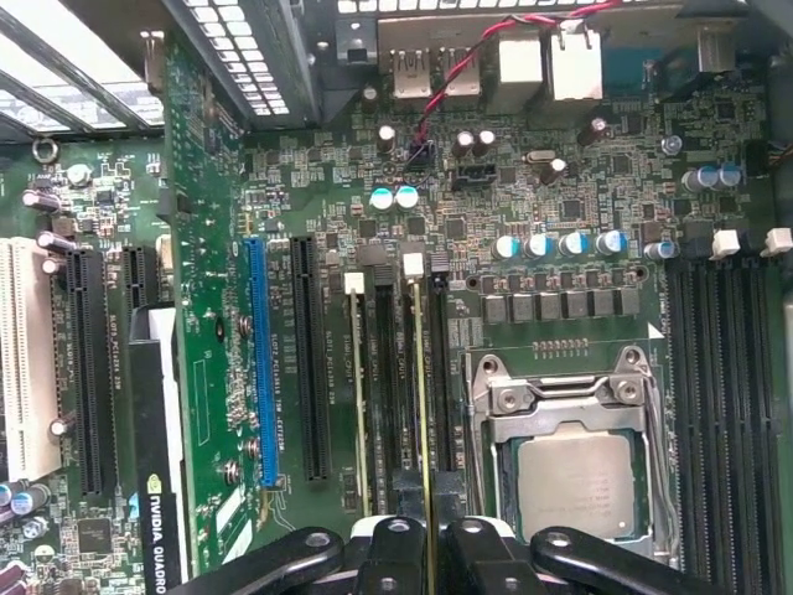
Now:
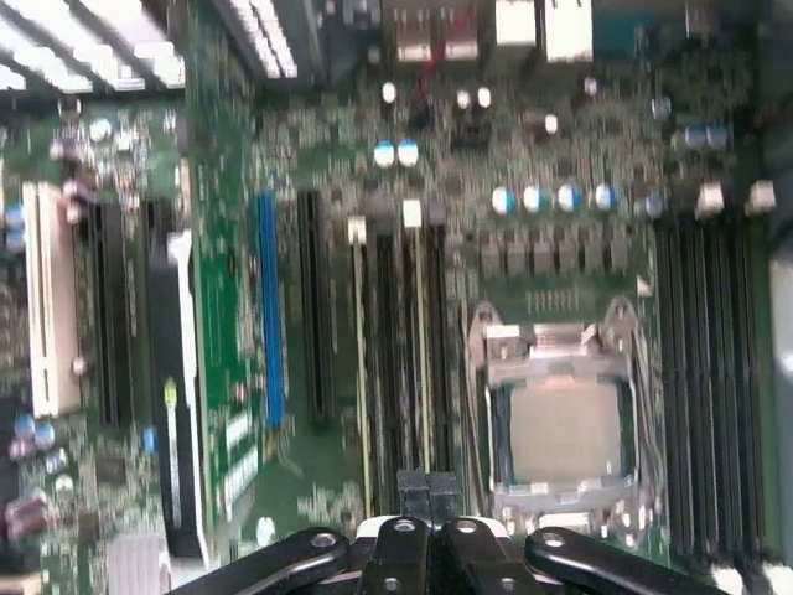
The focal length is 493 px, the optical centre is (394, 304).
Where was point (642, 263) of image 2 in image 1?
[653, 307]
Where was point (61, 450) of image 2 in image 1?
[40, 515]
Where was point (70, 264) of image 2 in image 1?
[47, 316]
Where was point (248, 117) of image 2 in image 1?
[236, 160]
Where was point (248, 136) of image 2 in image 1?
[236, 181]
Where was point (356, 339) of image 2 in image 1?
[354, 393]
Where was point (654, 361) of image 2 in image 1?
[667, 410]
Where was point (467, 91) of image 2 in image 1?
[469, 129]
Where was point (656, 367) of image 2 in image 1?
[669, 417]
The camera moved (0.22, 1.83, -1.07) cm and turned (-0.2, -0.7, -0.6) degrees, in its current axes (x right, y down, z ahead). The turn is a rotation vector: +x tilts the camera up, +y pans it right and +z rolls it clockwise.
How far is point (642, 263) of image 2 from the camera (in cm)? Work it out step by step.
Same point in image 1: (653, 307)
Lens distortion: small
Corrected for the turn = (653, 307) rotated by (0.2, 0.7, 0.6) degrees = (661, 308)
Shift in y = 308 - 263 = 45 px
Pixels from centre = 308 - 304 = 4 px
Depth = (focal length * move down - pixels from centre * move ahead) / shift = (493 * 1.83 - 4 * (-1.07)) / 45 = (902.19 - (-4.28)) / 45 = 906.47 / 45 = 20.1 cm
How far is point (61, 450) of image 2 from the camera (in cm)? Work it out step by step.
Same point in image 1: (40, 515)
Lens distortion: small
Corrected for the turn = (40, 515) rotated by (0.2, 0.7, 0.6) degrees = (47, 508)
Shift in y = 508 - 450 = 58 px
Pixels from centre = 508 - 304 = 204 px
Depth = (focal length * move down - pixels from centre * move ahead) / shift = (493 * 1.83 - 204 * (-1.07)) / 58 = (902.19 - (-218.28)) / 58 = 1120.47 / 58 = 19.3 cm
